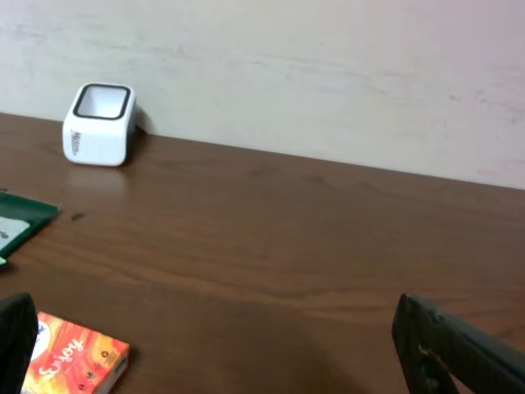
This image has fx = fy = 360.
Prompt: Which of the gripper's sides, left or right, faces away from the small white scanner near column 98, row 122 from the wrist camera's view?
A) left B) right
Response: B

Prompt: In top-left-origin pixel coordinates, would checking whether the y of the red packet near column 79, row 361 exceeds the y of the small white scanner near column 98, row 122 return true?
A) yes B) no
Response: A

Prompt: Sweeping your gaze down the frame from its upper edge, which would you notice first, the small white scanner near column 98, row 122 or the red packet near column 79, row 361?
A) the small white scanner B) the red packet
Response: A

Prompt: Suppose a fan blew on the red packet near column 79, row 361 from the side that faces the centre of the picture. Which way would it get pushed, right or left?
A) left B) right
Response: A

